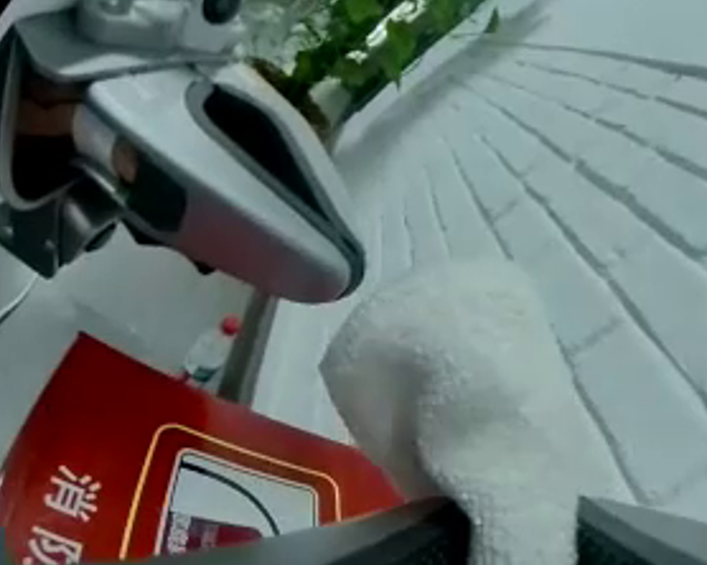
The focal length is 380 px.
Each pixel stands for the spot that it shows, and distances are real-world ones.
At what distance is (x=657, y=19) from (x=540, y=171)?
39.0 centimetres

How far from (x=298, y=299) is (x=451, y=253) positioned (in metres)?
0.368

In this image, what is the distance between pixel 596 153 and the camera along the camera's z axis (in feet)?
1.166

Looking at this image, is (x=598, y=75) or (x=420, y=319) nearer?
(x=420, y=319)

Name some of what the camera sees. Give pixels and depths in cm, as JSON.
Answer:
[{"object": "cloth", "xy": [484, 484], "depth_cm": 7.4}]

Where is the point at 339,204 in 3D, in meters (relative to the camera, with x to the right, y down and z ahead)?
(-0.006, -0.030, 0.155)

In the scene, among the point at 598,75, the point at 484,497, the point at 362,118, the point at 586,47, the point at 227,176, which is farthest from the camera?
the point at 362,118

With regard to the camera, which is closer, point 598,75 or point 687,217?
point 687,217

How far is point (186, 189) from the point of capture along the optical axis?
0.391ft

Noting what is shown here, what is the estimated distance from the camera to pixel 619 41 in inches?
18.70

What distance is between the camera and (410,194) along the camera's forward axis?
748 mm

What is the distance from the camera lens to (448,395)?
0.086 metres

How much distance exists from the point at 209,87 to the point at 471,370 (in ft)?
0.447

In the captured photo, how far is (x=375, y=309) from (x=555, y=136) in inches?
18.64

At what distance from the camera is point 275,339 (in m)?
0.871

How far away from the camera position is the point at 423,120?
1.074m

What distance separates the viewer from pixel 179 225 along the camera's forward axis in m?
0.128

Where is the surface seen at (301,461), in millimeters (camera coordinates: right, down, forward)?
(-28, 81, 178)
